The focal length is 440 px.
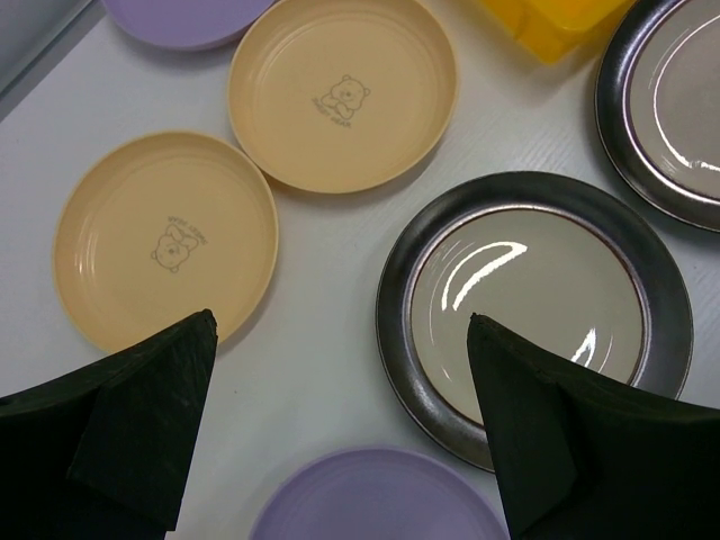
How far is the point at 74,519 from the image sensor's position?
7.6 cm

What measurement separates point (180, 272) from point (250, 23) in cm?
23.4

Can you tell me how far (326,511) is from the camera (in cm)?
32.7

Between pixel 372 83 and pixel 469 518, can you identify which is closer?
pixel 469 518

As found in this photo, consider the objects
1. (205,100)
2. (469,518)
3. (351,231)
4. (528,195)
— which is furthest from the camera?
(205,100)

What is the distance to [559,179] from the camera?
0.34 m

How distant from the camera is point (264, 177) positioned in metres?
0.39

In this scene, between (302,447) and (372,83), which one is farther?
(372,83)

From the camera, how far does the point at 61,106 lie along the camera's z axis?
429 millimetres

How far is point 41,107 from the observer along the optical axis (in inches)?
16.98

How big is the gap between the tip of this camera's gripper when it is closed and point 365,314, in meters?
0.21

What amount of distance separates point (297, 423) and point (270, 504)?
0.195 ft

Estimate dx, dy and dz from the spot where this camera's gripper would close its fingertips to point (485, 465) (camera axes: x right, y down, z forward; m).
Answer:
(0.092, 0.118, 0.158)

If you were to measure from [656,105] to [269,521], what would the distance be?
0.45 metres

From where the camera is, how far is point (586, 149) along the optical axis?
36.2 cm

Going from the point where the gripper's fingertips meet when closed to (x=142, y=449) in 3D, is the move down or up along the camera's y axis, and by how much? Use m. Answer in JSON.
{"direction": "down", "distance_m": 0.021}

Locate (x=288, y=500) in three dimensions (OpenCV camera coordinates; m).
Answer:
(-0.056, 0.171, 0.326)

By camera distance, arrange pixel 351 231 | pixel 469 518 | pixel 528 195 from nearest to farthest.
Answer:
pixel 469 518
pixel 528 195
pixel 351 231

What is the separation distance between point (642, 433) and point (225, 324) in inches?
13.41

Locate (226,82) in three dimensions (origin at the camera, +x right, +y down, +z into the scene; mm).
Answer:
(-120, -164, 384)

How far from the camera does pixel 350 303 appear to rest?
0.36 metres

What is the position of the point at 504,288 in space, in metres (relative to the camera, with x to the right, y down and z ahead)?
(0.111, 0.014, 0.348)

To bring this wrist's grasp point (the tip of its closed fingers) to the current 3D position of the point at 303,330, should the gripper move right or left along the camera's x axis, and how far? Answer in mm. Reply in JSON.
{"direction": "left", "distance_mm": 43}

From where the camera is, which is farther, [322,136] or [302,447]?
[322,136]

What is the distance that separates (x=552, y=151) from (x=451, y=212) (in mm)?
107

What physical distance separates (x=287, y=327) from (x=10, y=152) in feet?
1.08

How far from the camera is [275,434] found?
0.35 m
